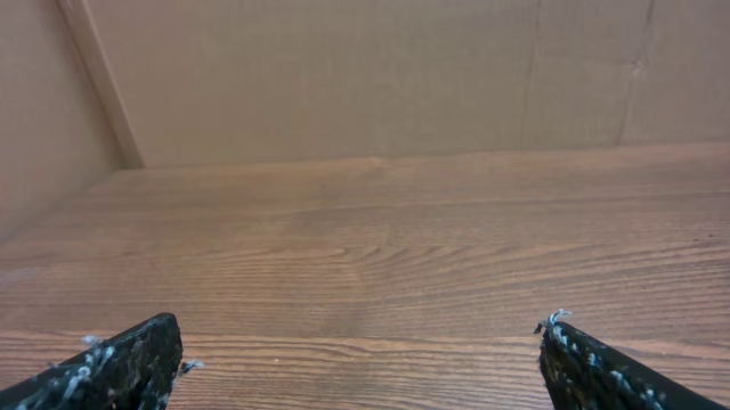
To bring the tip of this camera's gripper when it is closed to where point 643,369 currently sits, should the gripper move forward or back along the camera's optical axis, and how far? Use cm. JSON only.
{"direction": "back", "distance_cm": 2.8}

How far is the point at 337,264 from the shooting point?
38.8 centimetres

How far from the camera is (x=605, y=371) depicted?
71 millimetres

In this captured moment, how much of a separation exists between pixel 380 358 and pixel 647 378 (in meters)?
0.241

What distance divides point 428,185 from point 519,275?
20.3cm

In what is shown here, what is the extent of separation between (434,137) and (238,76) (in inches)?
12.77

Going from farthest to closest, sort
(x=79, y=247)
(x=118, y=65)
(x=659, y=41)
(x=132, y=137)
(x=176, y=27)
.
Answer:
(x=132, y=137), (x=118, y=65), (x=176, y=27), (x=659, y=41), (x=79, y=247)

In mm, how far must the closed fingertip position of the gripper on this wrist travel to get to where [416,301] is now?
246

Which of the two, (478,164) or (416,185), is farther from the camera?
(478,164)

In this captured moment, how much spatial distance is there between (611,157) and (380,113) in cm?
34.7

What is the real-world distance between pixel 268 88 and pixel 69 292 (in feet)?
1.237

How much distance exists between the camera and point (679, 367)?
25.4 centimetres

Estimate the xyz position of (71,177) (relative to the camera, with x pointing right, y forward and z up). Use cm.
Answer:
(-48.8, 60.7, 4.8)

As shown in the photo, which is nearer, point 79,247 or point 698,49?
point 79,247

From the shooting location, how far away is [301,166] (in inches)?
24.38

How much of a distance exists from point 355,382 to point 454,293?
0.395ft

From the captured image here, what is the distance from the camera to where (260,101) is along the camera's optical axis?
0.600 meters

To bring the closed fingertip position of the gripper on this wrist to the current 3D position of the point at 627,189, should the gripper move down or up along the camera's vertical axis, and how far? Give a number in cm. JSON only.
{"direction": "up", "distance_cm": 5.4}

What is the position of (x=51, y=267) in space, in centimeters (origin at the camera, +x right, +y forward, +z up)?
(-37.6, 43.8, -7.3)

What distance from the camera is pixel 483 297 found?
1.075ft

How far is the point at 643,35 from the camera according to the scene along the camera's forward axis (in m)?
0.499

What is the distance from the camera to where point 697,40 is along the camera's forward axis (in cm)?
49.6

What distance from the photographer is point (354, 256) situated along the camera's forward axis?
0.397 metres

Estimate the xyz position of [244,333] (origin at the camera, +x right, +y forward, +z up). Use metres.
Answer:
(-0.105, 0.320, -0.111)

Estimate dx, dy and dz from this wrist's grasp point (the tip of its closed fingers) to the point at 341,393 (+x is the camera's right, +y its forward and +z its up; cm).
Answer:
(-1.7, 16.8, -10.0)

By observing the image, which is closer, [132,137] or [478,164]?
[478,164]

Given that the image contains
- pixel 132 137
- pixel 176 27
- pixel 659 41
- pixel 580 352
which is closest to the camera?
pixel 580 352
